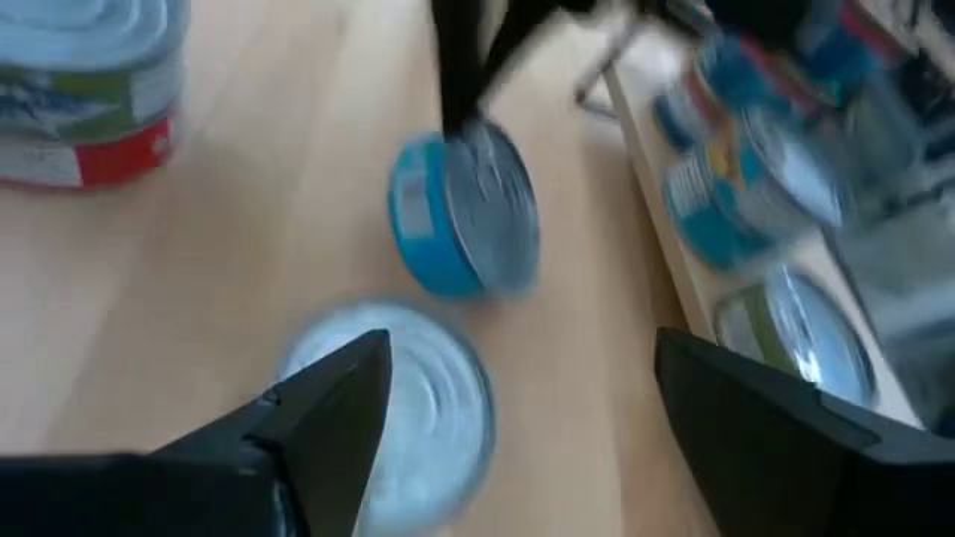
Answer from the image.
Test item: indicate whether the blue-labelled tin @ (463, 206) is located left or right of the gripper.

left

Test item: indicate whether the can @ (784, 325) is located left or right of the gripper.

right

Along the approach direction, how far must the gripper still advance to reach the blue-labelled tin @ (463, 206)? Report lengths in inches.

4.0

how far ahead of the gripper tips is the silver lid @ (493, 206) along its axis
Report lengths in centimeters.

12.1

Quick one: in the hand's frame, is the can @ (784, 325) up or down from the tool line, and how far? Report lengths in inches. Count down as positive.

2.2

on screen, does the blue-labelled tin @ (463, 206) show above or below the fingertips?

above

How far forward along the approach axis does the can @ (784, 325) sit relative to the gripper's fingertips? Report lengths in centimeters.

12.2

